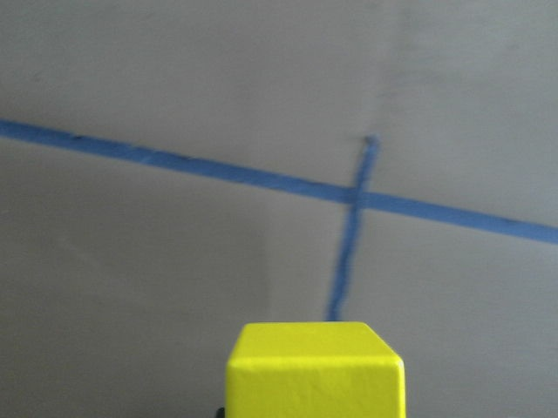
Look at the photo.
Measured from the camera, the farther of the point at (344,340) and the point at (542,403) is the point at (542,403).
